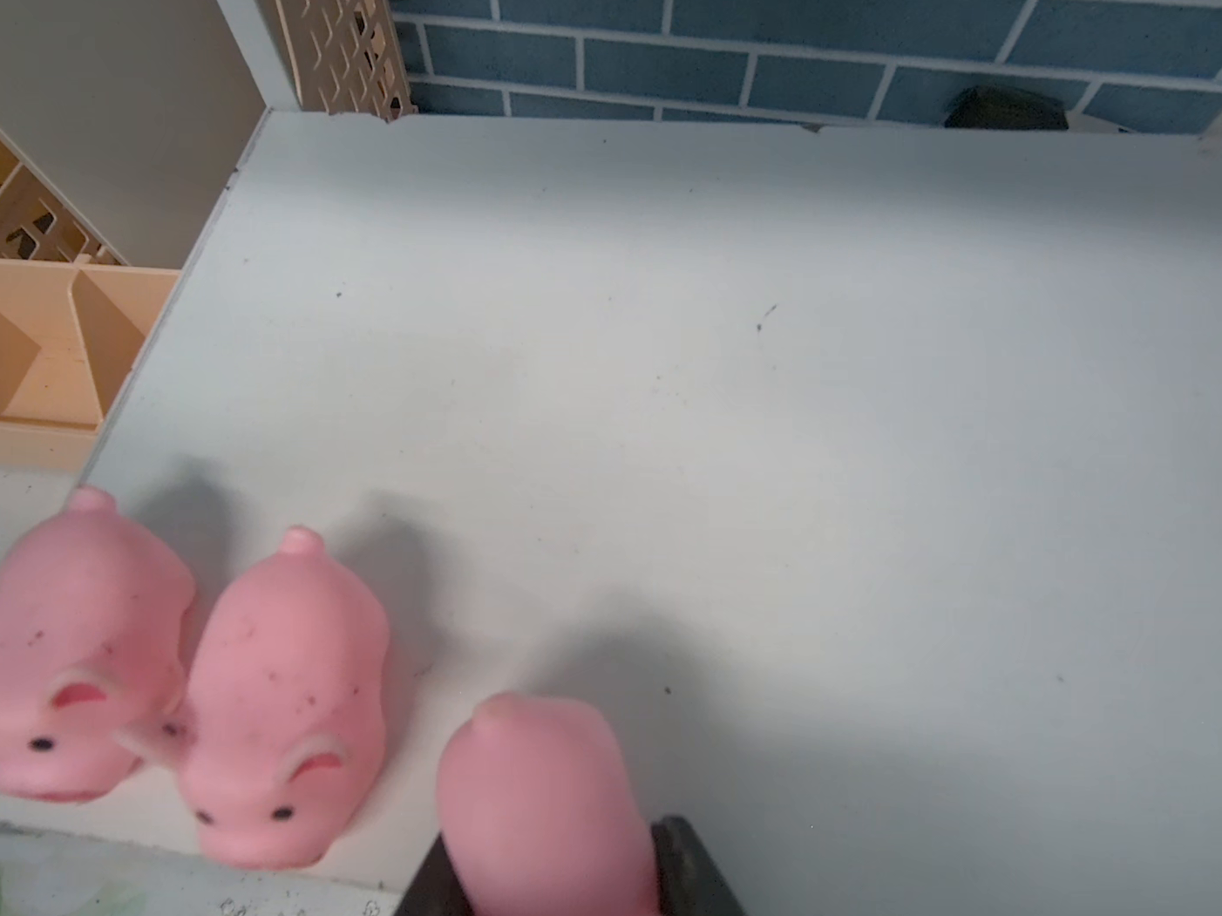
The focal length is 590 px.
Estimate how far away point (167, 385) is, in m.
0.150
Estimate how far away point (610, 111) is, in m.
0.478
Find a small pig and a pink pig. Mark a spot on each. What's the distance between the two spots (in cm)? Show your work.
Small pig: at (67, 668), depth ≈ 9.2 cm
Pink pig: at (271, 744), depth ≈ 8.7 cm
Offset across the image ≈ 3.6 cm
Depth offset = 9.2 − 8.7 = 0.5 cm
Straight-line distance = √(offset across the image² + depth offset²) = √(3.6² + 0.5²) = 3.6 cm
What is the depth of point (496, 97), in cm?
49.5
